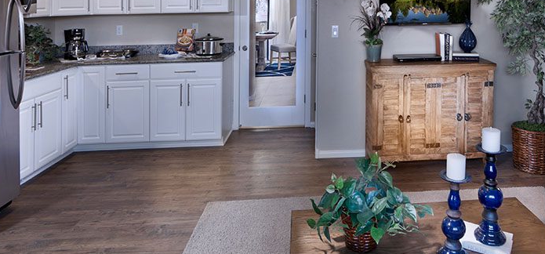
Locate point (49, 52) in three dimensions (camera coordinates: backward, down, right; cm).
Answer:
(-582, -73, -215)

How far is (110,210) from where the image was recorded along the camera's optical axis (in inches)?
160

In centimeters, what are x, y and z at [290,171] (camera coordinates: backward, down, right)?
(-490, 38, 16)

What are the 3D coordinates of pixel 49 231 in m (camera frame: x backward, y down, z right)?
(-3.69, 0.65, -1.36)

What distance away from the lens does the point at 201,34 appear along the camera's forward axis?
6385 millimetres

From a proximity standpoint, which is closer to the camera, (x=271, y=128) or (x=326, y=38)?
(x=326, y=38)

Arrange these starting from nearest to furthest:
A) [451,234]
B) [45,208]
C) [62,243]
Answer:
[451,234]
[62,243]
[45,208]

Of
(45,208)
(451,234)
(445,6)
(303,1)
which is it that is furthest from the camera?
(303,1)

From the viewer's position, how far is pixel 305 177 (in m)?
4.69

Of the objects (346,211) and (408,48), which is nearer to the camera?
(346,211)

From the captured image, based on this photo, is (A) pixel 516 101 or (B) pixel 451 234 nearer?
(B) pixel 451 234

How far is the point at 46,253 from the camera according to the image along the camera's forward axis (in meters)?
3.35

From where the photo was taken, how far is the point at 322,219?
2.09 meters

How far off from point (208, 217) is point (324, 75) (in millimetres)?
1976

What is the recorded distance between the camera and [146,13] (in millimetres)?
5929

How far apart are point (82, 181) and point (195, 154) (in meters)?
1.13

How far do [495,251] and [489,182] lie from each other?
0.26m

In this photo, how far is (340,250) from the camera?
2.16 metres

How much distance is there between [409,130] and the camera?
15.4 feet

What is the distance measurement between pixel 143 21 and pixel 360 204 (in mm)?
4838

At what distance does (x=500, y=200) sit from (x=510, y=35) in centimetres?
278

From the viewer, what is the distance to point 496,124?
17.0ft

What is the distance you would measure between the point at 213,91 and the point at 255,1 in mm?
1360
